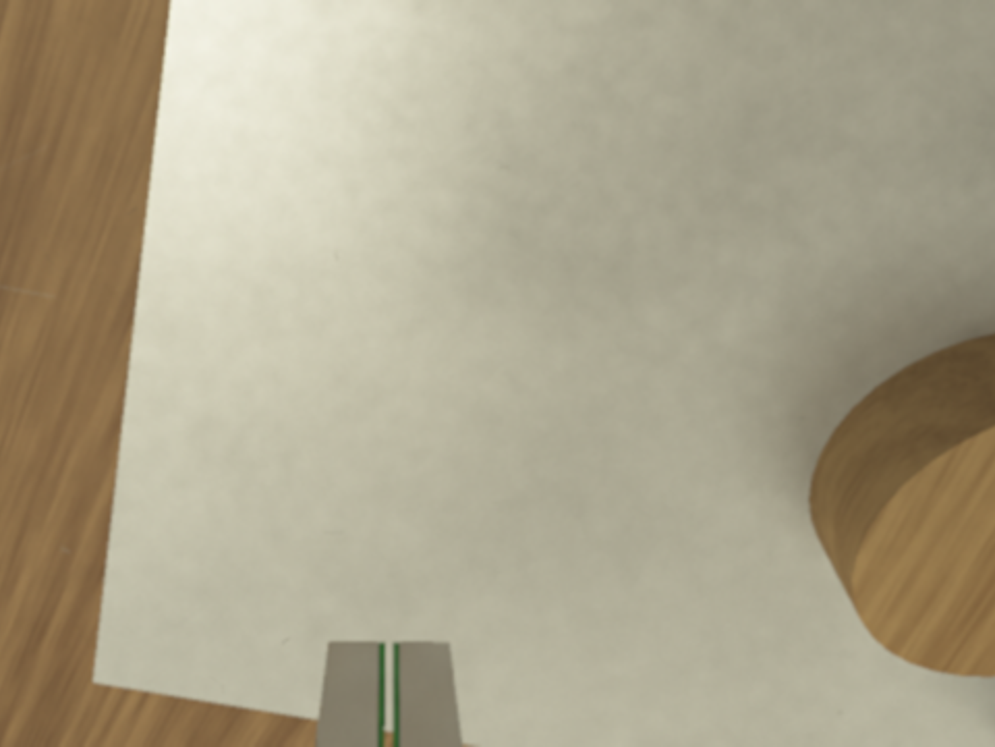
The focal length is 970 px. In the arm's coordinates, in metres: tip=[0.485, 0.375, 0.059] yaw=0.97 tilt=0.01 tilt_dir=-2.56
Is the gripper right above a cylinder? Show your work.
Cylinder: pixel (950, 507)
Spot straight below the gripper: (393, 378)
Error right in the picture ≈ 0.088 m
Error up in the picture ≈ -0.010 m
Picture right, in the arm's axes = (cos(yaw), sin(yaw)) = (cos(0.97), sin(0.97)) = (0.565, 0.825)
Picture up, in the arm's axes = (-sin(yaw), cos(yaw)) = (-0.825, 0.565)
Move = error right · picture right + error up · picture up = 0.088 · (0.565, 0.825) + (-0.010) · (-0.825, 0.565) = (0.058, 0.067) m
Target = tip + move = (0.485, 0.375) + (0.058, 0.067) = (0.543, 0.442) m
Length of the move = √(0.058² + 0.067²) = 0.089 m
Lined up (within 0.02 m)? 0.089 ≥ 0.02, so no
